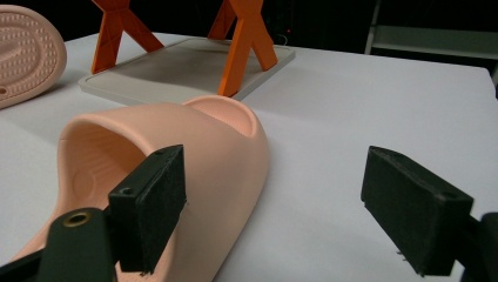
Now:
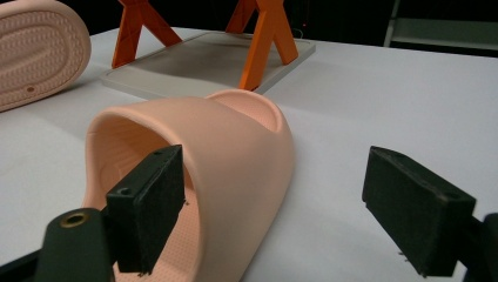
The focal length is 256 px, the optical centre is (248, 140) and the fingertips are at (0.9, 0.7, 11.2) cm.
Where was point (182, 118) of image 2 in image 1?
[155, 124]
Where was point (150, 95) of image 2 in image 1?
[131, 101]
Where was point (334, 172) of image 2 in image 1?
[310, 174]
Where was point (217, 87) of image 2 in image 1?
[197, 93]
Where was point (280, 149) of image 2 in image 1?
[254, 153]
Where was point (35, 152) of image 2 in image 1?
[7, 158]
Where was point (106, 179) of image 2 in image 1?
[79, 185]
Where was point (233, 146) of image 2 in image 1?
[205, 151]
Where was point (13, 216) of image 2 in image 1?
out of view
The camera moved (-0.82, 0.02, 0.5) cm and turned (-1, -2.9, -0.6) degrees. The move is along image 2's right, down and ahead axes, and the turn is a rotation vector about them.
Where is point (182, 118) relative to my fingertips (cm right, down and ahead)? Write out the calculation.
Same point in image 1: (155, 124)
Lens distortion: small
Corrected for the turn = (155, 124) rotated by (1, 2.9, 0.6) degrees = (169, 119)
Parallax in x = 169 − 182 = -13 px
Pixels from centre = 169 − 248 = -79 px
Depth = (focal length × move right − pixels from centre × move ahead) ÷ parallax = (256 × (-0.82) − (-79) × 0.5) ÷ (-13) = (-209.92 − (-39.5)) ÷ (-13) = -170.42 ÷ (-13) = 13.1 cm
Right of the camera = (x − centre x) × depth ÷ focal length = (182 − 248) × 13.1 ÷ 256 = -3.4 cm
Down from the camera = (y − centre y) × depth ÷ focal length = (118 − 140) × 13.1 ÷ 256 = -1.1 cm
From the fingertips = (right, down, depth) − fingertips = (-3.4, -1.1, 13.1) − (0.9, 0.7, 11.2) = (-4.3, -1.8, 1.9) cm
Between the fingers? no
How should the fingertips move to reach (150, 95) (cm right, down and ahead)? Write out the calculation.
Same point in image 1: (131, 101)
Lens distortion: small
Corrected for the turn = (131, 101) rotated by (1, 2.9, 0.6) degrees = (146, 96)
Parallax in x = 146 − 150 = -4 px, too small to triangulate
Estimated depth ≈ 31.1 cm
Right of the camera = (x − centre x) × depth ÷ focal length = (150 − 248) × 31.1 ÷ 256 = -11.9 cm
Down from the camera = (y − centre y) × depth ÷ focal length = (95 − 140) × 31.1 ÷ 256 = -5.5 cm
From the fingertips = (right, down, depth) − fingertips = (-11.9, -5.5, 31.1) − (0.9, 0.7, 11.2) = (-12.8, -6.2, 19.9) cm
Between the fingers? no
